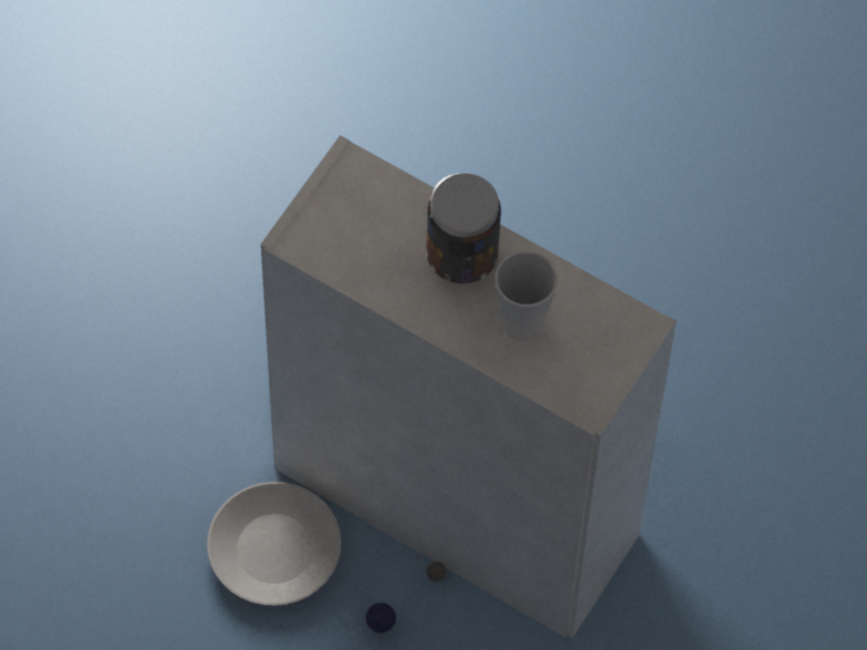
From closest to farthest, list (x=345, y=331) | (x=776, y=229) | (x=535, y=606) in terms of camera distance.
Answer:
(x=345, y=331) → (x=535, y=606) → (x=776, y=229)

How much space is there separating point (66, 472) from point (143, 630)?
0.25m

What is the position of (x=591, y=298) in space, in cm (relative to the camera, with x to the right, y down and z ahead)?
(18.4, -3.1, 412.2)

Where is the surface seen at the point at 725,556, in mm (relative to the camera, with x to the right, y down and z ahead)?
(386, 306, 4671)

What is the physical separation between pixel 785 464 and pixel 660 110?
56.4cm

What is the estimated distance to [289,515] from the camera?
15.362 feet

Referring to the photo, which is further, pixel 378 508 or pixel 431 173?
pixel 431 173

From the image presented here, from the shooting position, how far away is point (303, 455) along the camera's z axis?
4616 millimetres

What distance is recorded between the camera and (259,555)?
4657 millimetres

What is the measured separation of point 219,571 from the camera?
4.63 meters

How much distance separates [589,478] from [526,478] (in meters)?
0.12

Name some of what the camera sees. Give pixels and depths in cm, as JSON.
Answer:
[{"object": "ball", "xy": [380, 617], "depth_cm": 458.4}]

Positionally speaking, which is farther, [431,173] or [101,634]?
[431,173]

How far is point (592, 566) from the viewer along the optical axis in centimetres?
446.9

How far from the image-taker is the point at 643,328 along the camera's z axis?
4106 millimetres

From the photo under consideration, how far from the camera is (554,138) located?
4947 mm

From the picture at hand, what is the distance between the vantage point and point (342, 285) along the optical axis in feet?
13.53

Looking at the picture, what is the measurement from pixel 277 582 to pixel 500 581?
29.7cm
